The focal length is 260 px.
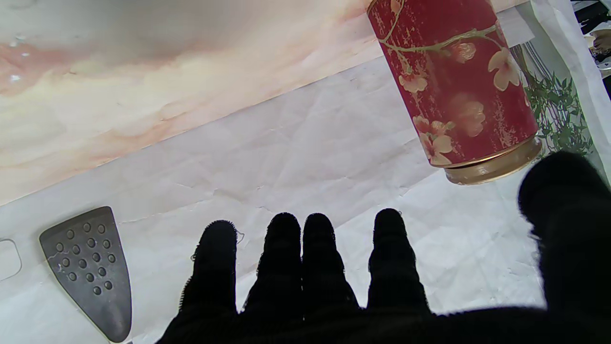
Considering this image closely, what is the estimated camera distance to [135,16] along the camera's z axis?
0.415 feet

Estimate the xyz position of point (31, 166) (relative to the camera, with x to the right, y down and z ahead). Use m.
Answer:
(-0.246, -0.001, 0.226)

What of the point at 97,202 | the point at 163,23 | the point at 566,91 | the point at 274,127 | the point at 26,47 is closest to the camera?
the point at 26,47

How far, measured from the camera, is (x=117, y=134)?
248 millimetres

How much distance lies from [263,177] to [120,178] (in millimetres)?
188

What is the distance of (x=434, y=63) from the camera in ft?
0.730

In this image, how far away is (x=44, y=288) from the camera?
300 mm

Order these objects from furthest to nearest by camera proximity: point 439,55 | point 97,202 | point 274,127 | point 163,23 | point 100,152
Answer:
point 274,127 > point 97,202 > point 100,152 > point 439,55 > point 163,23

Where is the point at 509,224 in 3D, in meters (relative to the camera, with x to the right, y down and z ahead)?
(0.441, 0.124, 0.575)

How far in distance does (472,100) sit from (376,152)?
26.9cm

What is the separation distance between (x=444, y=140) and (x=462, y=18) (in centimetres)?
9.9

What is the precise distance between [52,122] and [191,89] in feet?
0.325

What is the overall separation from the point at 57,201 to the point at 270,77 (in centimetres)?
29.2

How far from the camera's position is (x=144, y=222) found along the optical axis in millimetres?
350

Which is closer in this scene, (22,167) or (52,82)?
(52,82)

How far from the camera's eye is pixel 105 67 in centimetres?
15.1

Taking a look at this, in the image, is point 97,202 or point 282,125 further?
point 282,125

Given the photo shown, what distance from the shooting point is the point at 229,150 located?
0.398 metres

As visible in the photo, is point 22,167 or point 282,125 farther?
point 282,125

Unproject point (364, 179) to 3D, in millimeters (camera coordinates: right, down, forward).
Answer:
(96, 20, 463)

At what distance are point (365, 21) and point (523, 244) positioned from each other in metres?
0.614

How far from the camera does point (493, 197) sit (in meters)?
0.570

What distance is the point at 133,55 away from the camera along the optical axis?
0.499 feet
